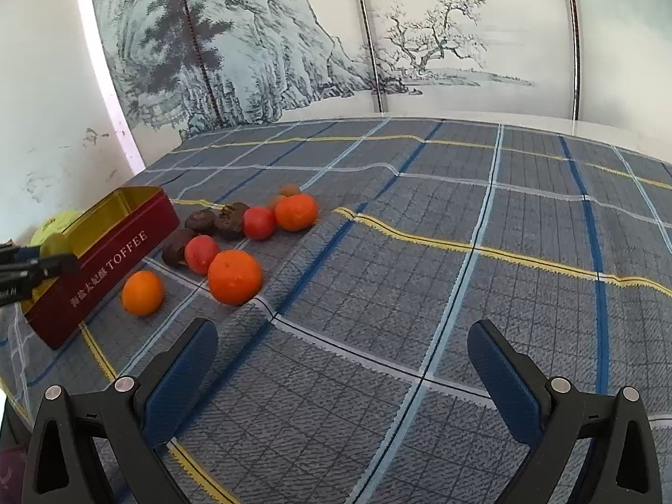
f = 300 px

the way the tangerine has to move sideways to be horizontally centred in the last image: right.
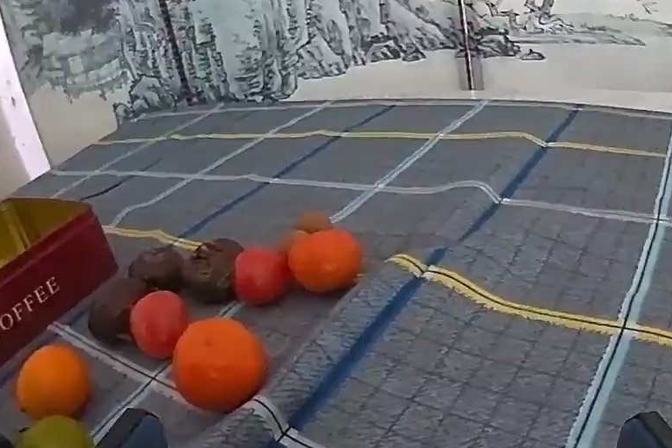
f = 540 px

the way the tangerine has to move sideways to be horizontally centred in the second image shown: right.
